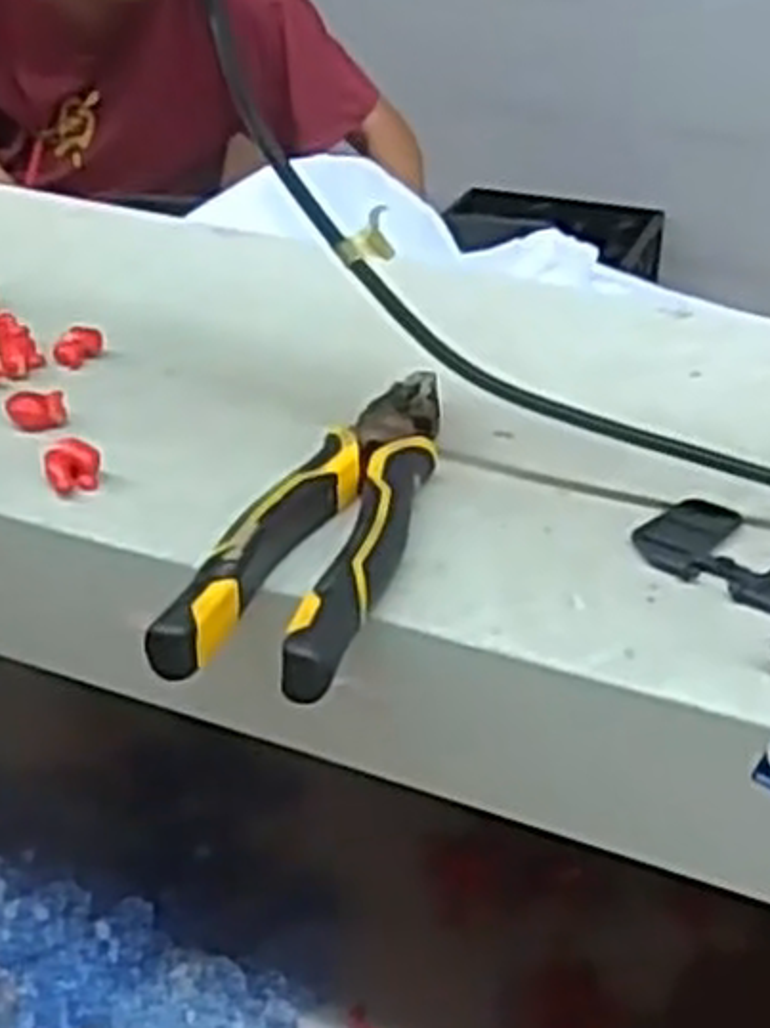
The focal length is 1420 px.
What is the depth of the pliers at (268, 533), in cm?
44.7
